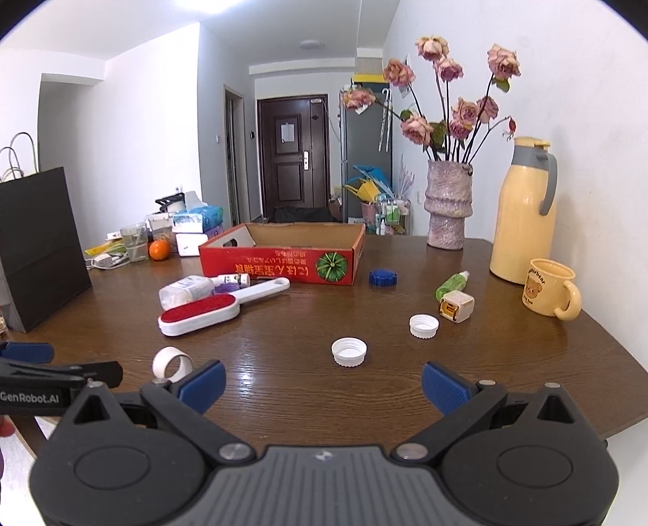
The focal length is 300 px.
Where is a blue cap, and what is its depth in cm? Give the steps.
Position in the image: (382, 278)
Opposite edges: (368, 278), (397, 278)
Apparent size = 397 - 368 = 29 px
Actual size: about 5.3 cm
Depth = focal length * actual size / apparent size = 300 * 5.3 / 29 = 54.8 cm
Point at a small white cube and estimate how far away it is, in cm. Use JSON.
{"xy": [457, 306], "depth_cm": 41.0}
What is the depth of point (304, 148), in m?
4.52
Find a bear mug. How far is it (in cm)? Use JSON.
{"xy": [549, 293], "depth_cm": 40.5}
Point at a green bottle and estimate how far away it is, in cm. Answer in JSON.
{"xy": [452, 285], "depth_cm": 48.5}
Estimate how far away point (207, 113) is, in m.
2.65
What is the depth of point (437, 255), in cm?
71.1
